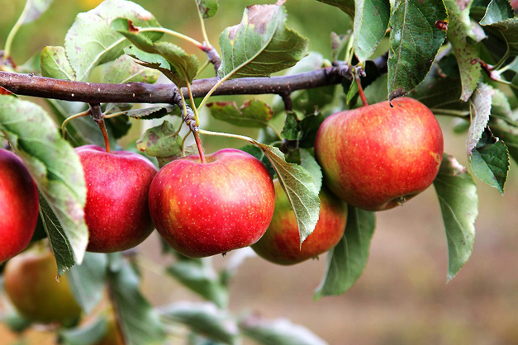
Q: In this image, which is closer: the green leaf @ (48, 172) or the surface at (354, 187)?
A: the green leaf @ (48, 172)
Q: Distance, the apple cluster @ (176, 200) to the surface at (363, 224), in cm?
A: 20.4 cm
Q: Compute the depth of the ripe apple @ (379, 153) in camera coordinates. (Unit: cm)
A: 51.6 cm
